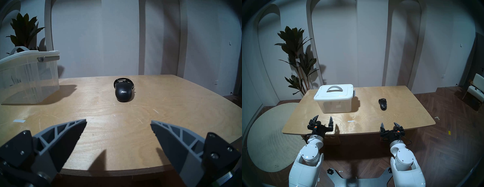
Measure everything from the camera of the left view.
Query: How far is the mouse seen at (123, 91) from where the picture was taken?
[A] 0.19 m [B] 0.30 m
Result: B
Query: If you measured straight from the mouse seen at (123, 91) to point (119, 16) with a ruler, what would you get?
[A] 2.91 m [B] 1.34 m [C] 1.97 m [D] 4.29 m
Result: B
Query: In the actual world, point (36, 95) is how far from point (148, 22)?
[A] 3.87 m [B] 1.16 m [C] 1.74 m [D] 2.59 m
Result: C
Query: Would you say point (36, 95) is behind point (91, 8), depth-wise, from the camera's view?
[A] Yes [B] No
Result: B
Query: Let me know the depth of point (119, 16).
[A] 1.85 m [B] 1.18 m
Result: B
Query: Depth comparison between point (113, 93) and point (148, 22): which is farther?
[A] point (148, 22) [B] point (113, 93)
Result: A
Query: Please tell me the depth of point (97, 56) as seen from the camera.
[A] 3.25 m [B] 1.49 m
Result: B
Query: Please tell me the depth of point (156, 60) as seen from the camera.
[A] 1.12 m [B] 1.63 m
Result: B
